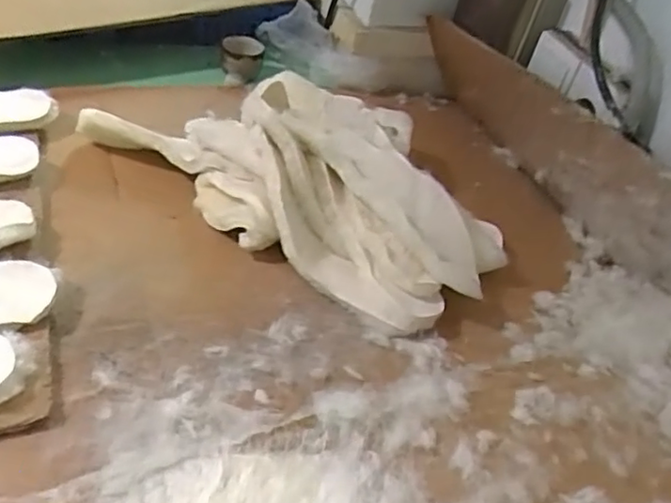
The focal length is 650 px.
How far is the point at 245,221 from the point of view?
649 millimetres

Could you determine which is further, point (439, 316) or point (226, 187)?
point (226, 187)

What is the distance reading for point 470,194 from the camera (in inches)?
35.31

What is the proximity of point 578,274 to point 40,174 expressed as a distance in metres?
0.610

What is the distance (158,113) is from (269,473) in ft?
1.775

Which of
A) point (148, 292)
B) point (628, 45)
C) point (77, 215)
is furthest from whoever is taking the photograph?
point (628, 45)

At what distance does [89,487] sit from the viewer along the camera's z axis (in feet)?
1.418

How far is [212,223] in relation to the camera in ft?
2.242

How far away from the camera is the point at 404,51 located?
0.982 metres

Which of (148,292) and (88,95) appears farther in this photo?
(88,95)

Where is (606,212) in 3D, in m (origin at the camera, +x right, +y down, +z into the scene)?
(0.329, -0.047, 0.787)

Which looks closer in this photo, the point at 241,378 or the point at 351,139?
the point at 241,378

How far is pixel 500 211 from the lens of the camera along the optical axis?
935 mm

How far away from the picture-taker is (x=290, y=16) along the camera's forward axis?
3.176 ft

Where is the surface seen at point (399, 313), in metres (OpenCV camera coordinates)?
(0.062, 0.060, 0.628)

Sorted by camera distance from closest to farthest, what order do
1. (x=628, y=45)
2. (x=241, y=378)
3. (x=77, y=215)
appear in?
(x=241, y=378) < (x=77, y=215) < (x=628, y=45)

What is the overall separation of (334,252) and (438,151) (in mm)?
362

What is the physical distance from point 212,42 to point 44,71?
250mm

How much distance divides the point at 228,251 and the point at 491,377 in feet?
0.977

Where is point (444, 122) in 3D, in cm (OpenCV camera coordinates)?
(17.2, -20.3, 102.1)

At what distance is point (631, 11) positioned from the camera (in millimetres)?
780

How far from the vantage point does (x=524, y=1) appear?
2.900 feet

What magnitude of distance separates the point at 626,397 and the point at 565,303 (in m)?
0.172
